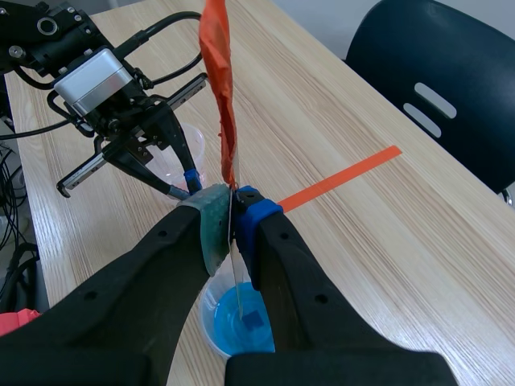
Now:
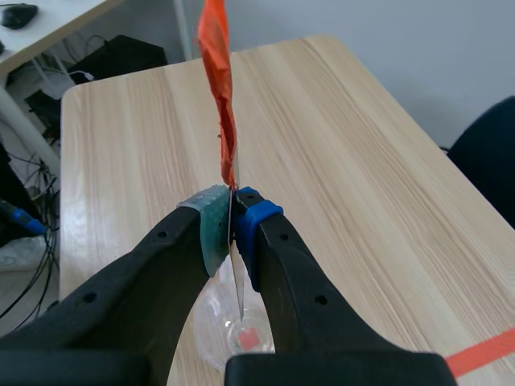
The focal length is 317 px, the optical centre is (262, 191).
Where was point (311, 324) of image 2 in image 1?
on the gripper
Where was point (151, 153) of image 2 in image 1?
hidden
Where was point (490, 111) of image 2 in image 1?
[367, 17]
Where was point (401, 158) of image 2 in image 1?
[299, 59]
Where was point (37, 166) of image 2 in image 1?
out of view
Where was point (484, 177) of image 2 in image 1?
[372, 73]
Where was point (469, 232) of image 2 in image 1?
[350, 101]
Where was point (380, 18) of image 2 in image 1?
out of view
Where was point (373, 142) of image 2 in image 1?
[276, 51]
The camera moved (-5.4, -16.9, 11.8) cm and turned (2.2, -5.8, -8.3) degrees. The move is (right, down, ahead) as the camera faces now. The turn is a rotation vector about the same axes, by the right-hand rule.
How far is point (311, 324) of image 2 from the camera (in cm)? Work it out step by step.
Match in image 1: it moves with the camera, so can't triangulate
Depth ≈ 6.1 cm
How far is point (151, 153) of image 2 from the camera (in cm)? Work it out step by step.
Match in image 1: hidden, so can't triangulate
Depth ≈ 52.7 cm
